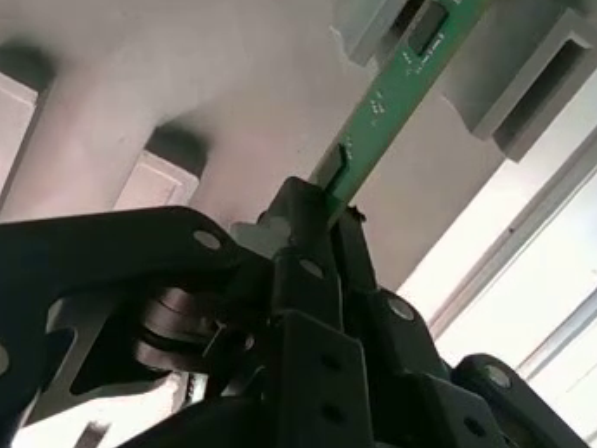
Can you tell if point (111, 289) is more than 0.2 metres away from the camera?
no
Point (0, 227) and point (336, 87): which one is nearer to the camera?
It's point (0, 227).
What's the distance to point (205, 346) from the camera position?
Roughly 0.114 metres from the viewpoint.
